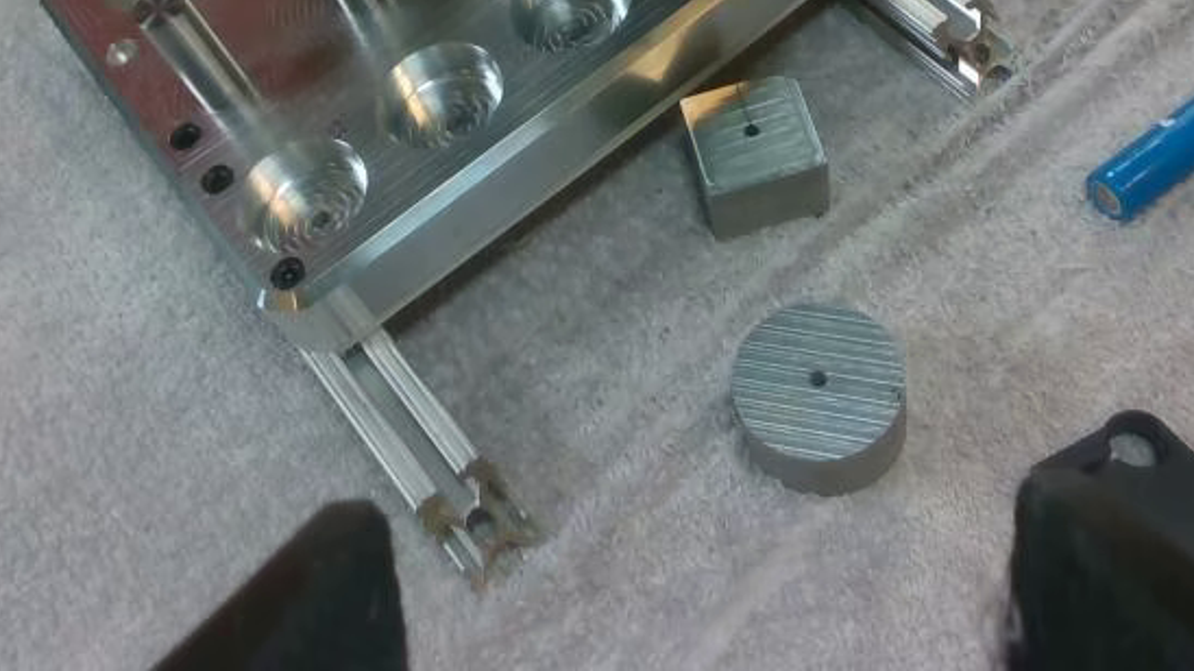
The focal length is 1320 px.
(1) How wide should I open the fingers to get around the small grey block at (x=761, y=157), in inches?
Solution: approximately 1.6 in
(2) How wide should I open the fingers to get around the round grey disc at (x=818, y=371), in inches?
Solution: approximately 1.9 in
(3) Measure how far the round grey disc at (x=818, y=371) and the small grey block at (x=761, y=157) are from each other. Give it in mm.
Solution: approximately 75 mm
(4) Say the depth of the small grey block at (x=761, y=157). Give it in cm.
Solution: approximately 42.1 cm
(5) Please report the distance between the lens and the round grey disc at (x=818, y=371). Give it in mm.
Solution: approximately 380 mm
